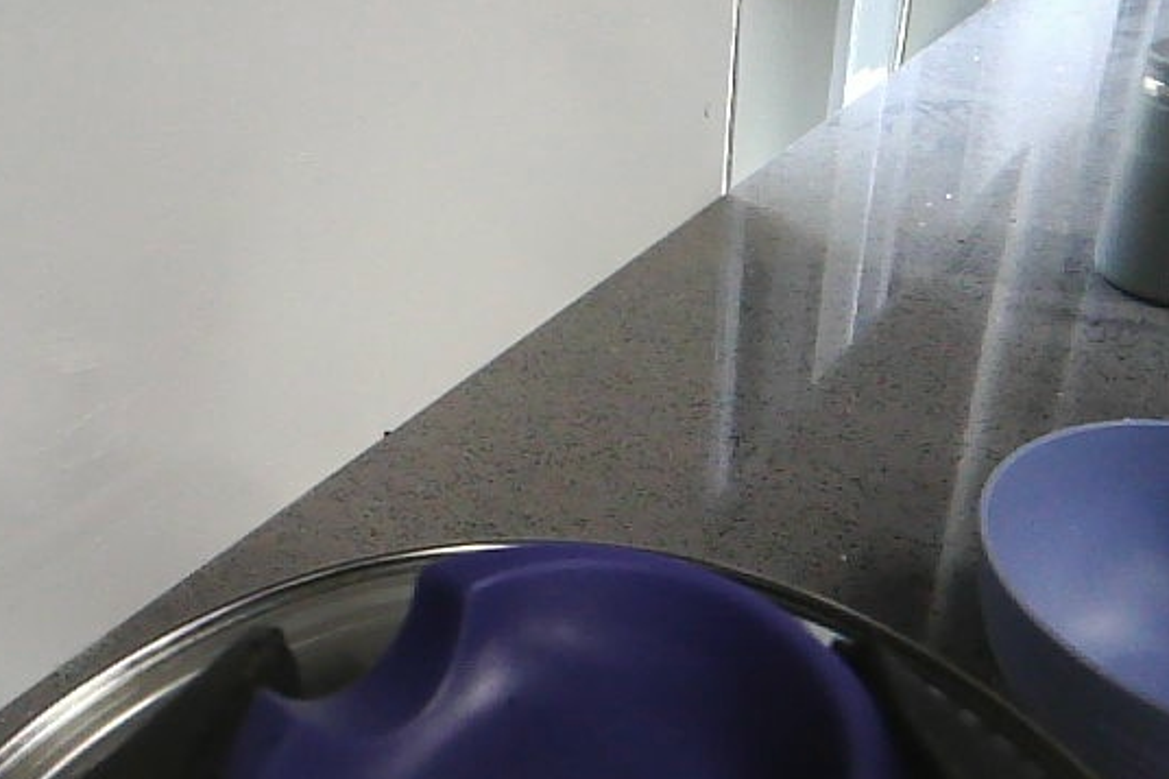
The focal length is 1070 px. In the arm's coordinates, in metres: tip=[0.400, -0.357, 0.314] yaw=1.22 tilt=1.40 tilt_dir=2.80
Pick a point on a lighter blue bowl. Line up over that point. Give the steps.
Lighter blue bowl: pixel (1117, 524)
Spot straight below the gripper: (560, 709)
Offset right in the image ≈ 0.192 m
Offset up in the image ≈ 0.225 m
Image right, in the arm's axes = (cos(yaw), sin(yaw)) = (cos(1.22), sin(1.22)) = (0.344, 0.939)
Image up, in the arm's axes = (-sin(yaw), cos(yaw)) = (-0.939, 0.344)
Move = offset right × image right + offset up × image up = 0.192 × (0.344, 0.939) + 0.225 × (-0.939, 0.344) = (-0.145, 0.258) m
Goal = tip + move = (0.400, -0.357) + (-0.145, 0.258) = (0.255, -0.099) m
Distance to move = √((-0.145)² + 0.258²) = 0.296 m
Lined up to begin with (within 0.02 m)? 0.296 ≥ 0.02, so no
